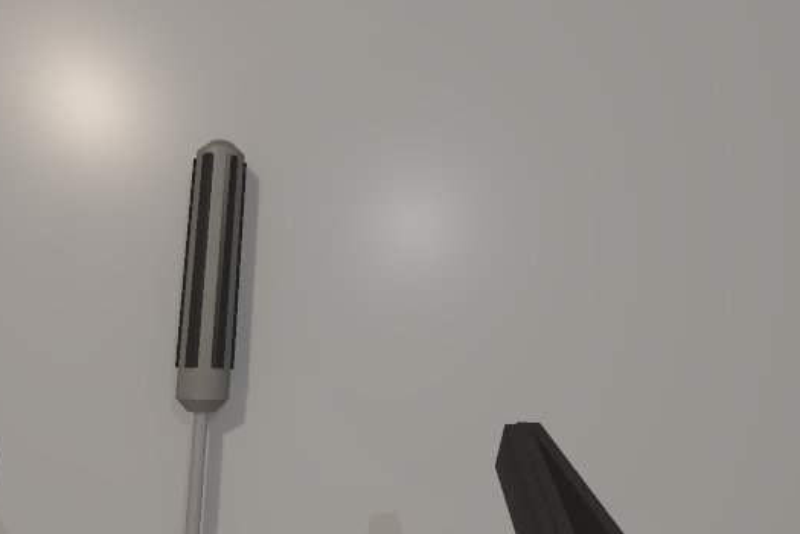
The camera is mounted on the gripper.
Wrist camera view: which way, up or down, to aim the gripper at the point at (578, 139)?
up
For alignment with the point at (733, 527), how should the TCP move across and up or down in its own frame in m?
0.111 metres to the right, then 0.061 metres down
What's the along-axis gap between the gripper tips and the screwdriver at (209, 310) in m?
0.049 metres
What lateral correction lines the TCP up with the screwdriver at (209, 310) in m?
0.015 metres to the left
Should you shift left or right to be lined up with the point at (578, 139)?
right
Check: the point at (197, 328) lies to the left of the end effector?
yes
